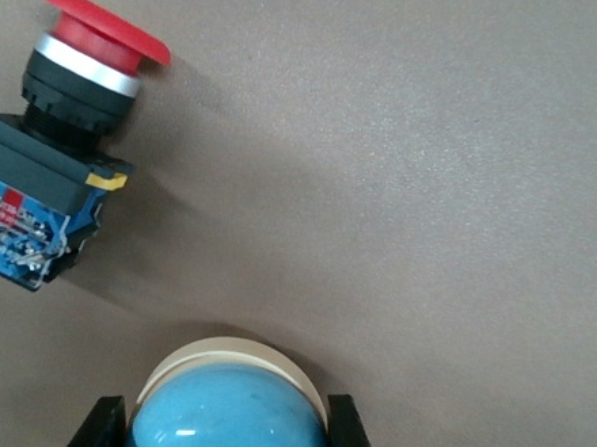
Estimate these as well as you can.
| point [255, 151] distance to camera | 165 millimetres |
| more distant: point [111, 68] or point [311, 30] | Point [311, 30] |
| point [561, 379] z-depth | 181 millimetres |
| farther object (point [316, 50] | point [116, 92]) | Point [316, 50] |
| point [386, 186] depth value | 169 millimetres |
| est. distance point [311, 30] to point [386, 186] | 54 millimetres |
